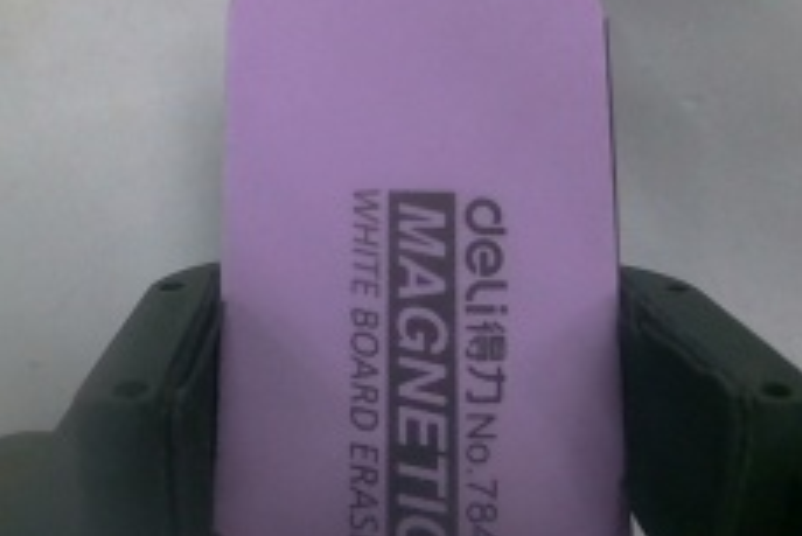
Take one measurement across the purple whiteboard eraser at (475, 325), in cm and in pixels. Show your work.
Real size ≈ 4.2 cm
Endpoints: (225, 325), (614, 325)
Apparent size = 614 − 225 = 389 px
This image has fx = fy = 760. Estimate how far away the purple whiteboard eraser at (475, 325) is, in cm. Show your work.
Distance = focal length × real size ÷ apparent size = 760 × 4.2 ÷ 389 = 8.2 cm
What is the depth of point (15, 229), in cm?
12.7
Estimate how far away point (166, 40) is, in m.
0.14
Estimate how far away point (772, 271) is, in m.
0.13
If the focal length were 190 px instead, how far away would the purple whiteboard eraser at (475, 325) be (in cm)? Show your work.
Distance = focal length × real size ÷ apparent size = 190 × 4.2 ÷ 389 = 2.1 cm
